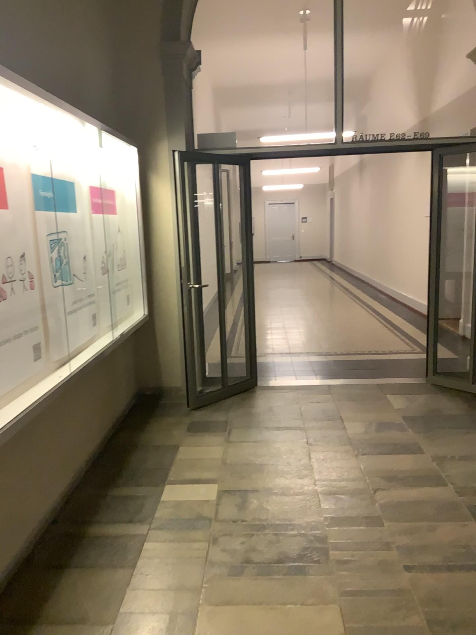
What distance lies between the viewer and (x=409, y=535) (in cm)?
258

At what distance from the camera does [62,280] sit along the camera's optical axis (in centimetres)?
298

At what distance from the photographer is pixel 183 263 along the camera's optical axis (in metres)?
4.32

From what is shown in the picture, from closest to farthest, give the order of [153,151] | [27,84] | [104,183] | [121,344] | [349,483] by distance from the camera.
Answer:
1. [27,84]
2. [349,483]
3. [104,183]
4. [121,344]
5. [153,151]

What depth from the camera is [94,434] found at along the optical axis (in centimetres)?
362

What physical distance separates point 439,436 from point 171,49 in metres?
3.67

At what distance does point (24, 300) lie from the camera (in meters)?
2.53

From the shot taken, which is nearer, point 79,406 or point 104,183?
point 79,406

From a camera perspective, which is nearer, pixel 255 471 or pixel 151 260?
pixel 255 471

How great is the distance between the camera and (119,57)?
441 cm

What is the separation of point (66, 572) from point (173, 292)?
248 centimetres

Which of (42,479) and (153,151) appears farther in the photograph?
(153,151)

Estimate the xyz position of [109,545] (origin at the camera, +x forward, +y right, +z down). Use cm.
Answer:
(260, -63, 116)

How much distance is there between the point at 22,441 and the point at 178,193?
7.75 feet

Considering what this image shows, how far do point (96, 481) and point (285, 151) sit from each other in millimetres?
3203

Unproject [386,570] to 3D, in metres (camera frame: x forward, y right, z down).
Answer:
(2.35, 0.66, 1.15)

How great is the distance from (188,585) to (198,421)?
1.91 m

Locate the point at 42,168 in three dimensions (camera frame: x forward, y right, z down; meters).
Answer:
(2.77, -1.02, -0.74)

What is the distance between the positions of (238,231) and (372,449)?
88.3 inches

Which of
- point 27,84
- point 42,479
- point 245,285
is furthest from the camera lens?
point 245,285

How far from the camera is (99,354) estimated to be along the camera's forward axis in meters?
3.46

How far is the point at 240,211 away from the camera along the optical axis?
15.5 ft

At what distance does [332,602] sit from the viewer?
7.13ft
